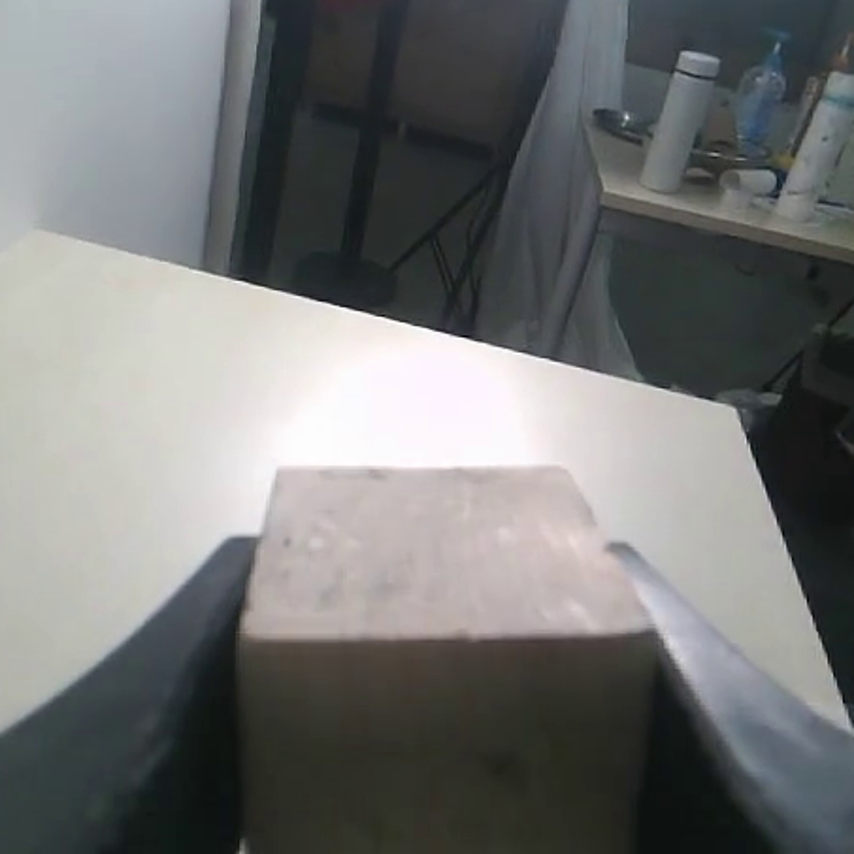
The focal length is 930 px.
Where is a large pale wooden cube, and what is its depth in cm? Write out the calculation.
Position in the image: (449, 645)
Edge pixels: (240, 661), (653, 661)
Size in the image = 653 - 240 = 413 px
Actual size ≈ 3.8 cm
Distance from the camera = focal length × actual size / size in the image = 930 × 3.8 / 413 = 8.6 cm
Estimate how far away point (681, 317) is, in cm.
247.4
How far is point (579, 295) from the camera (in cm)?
212.7
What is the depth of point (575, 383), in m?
0.865
